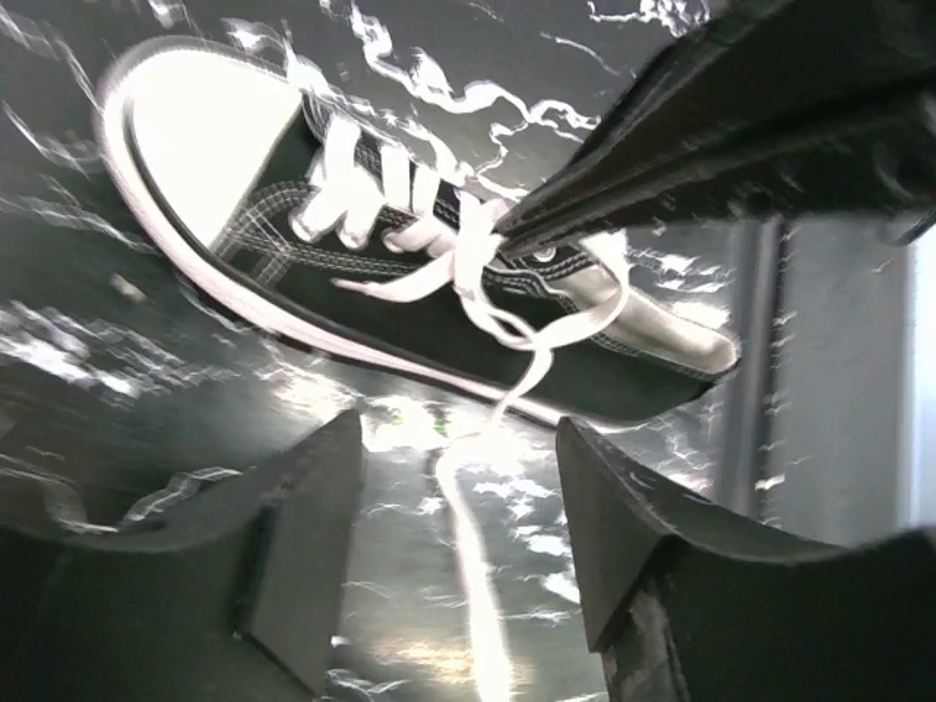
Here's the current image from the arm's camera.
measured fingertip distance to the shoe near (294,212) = 0.106m
